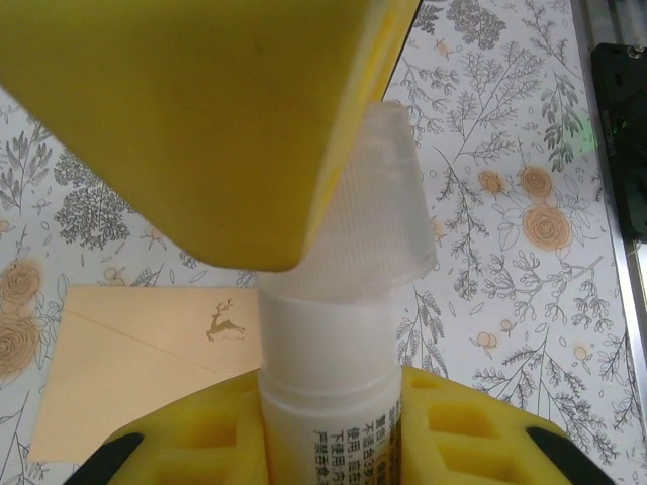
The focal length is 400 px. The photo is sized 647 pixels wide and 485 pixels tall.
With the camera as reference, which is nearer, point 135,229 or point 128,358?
point 128,358

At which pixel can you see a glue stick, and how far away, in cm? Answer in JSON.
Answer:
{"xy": [326, 354], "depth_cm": 5.8}

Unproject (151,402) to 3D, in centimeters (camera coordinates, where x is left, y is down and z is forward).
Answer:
(11.3, 10.2, 25.0)

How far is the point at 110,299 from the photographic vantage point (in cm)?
27.2

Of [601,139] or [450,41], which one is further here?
[450,41]

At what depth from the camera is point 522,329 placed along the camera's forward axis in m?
0.280

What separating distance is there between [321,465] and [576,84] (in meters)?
0.425

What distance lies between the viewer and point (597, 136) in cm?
34.4

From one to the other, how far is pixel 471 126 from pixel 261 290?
0.329 meters

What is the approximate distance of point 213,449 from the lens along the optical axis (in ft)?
0.199

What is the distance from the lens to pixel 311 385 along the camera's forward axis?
2.34 inches

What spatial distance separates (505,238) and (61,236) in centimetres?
33.6

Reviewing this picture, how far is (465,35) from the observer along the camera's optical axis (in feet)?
1.243

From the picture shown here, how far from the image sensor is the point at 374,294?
5.9 centimetres

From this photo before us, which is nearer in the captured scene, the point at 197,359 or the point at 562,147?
the point at 197,359

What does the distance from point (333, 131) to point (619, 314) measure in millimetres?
340

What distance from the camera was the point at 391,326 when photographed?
6.4 cm

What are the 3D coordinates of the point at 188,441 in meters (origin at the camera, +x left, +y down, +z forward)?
(0.025, 0.035, 0.070)
